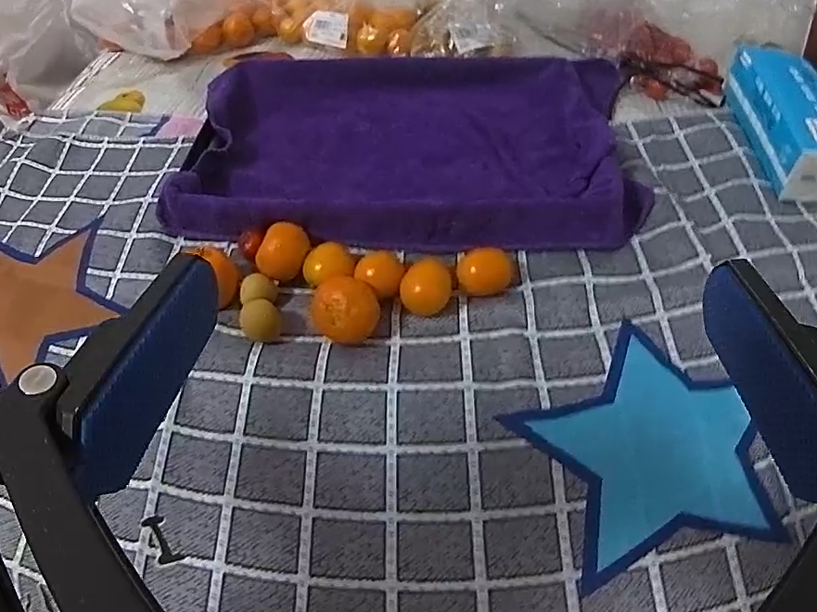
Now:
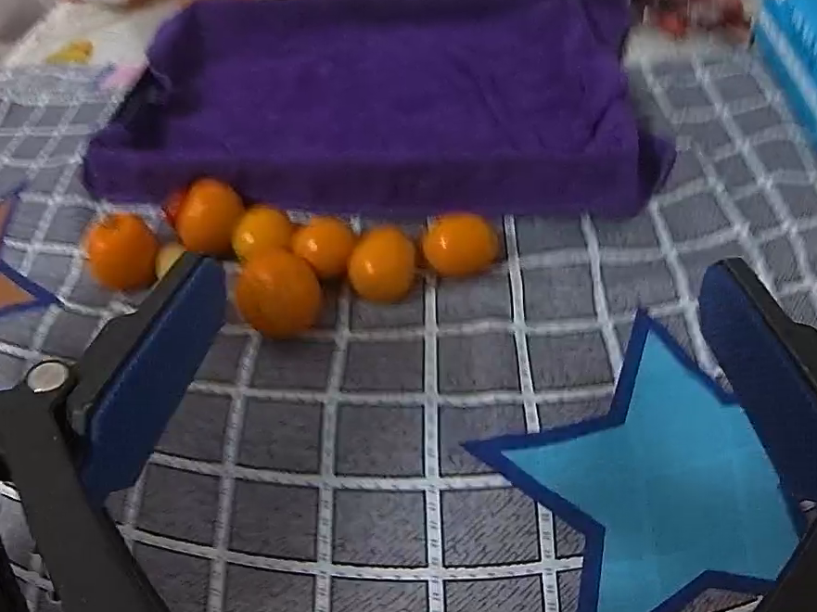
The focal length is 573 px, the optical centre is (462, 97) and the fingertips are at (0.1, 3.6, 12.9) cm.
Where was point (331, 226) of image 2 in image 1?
[383, 258]
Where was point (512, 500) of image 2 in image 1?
[532, 457]
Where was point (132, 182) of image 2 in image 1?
[211, 222]
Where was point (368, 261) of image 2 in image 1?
[416, 285]
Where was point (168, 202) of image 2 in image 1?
[242, 239]
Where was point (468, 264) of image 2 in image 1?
[491, 286]
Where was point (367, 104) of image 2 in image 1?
[402, 158]
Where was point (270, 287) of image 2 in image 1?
[341, 305]
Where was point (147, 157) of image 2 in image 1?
[222, 201]
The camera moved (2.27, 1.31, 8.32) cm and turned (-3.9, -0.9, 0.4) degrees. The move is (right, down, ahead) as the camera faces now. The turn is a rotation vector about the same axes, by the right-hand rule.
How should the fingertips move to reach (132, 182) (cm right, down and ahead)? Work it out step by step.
In image 1: (211, 222)
Lens distortion: too large to triangulate
Depth by eye ≈ 29.8 cm
Right of the camera ≈ -19.7 cm
Down from the camera ≈ 5.0 cm
Offset = (right, down, depth) − fingertips = (-19.7, 5.0, 29.8) − (0.1, 3.6, 12.9) = (-19.8, 1.4, 16.9) cm
Is that point where the fingertips would close? no
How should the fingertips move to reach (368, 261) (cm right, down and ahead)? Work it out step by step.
In image 1: (416, 285)
Lens distortion: small
Without the rotation = (416, 285) rotated by (3.9, 0.9, -0.4) degrees = (427, 243)
Parallax in x = 427 − 368 = 59 px
Pixels from centre = 427 − 462 = -35 px
Depth = (focal length × move right − pixels from centre × move ahead) / parallax = (573 × 2.27 − (-35) × 8.32) / 59 = (1300.71 − (-291.2)) / 59 = 1591.91 / 59 = 27.0 cm
Right of the camera ≈ -4.6 cm
Down from the camera ≈ 8.0 cm
Offset = (right, down, depth) − fingertips = (-4.6, 8.0, 27.0) − (0.1, 3.6, 12.9) = (-4.7, 4.4, 14.1) cm
Is that point where the fingertips would close? no
